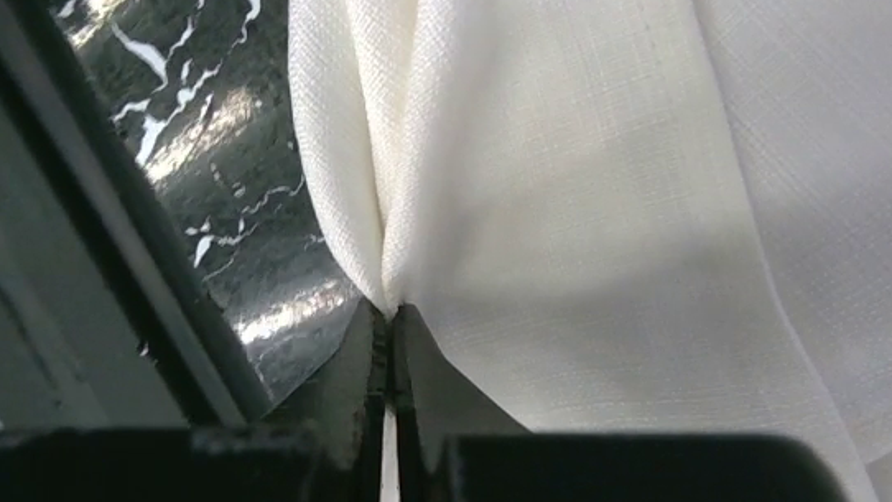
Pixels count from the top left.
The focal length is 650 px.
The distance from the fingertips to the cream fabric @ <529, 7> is 73 millimeters.
